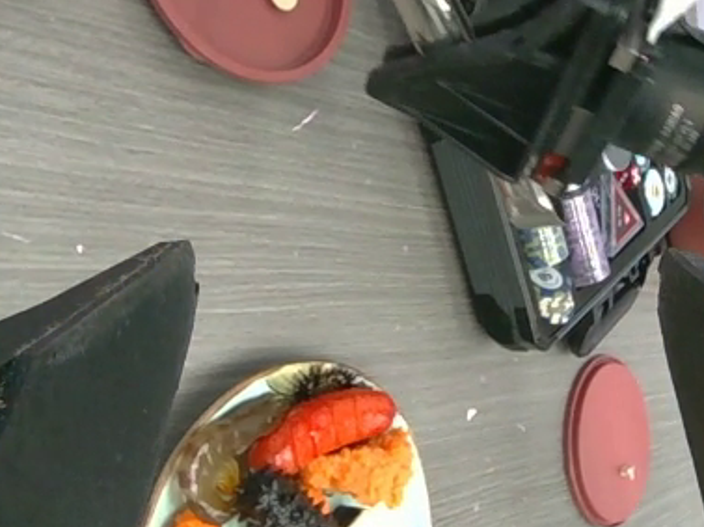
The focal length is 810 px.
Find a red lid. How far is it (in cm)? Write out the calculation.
Position in the image: (604, 423)
Opposite edges: (607, 356), (607, 526)
Span in pixels = 526 − 356 = 170 px
Real span ≈ 13.9 cm
Distance = focal length × real span ÷ span in pixels = 810 × 13.9 ÷ 170 = 66.2 cm
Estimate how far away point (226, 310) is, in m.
0.420
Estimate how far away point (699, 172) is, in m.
0.321
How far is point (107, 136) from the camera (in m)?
0.382
